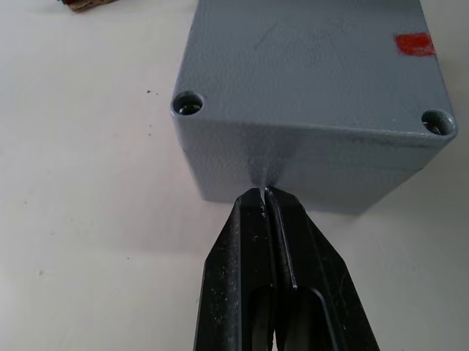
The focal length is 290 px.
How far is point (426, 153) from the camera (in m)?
0.07
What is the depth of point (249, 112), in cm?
7.2
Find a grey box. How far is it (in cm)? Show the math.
Location: (302, 98)
Edge pixels: (171, 106), (450, 106)
Apparent size = 450 - 171 = 279 px
True size: about 7.1 cm
Distance from the camera = focal length * true size / apparent size = 290 * 7.1 / 279 = 7.4 cm
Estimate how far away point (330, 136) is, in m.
0.07
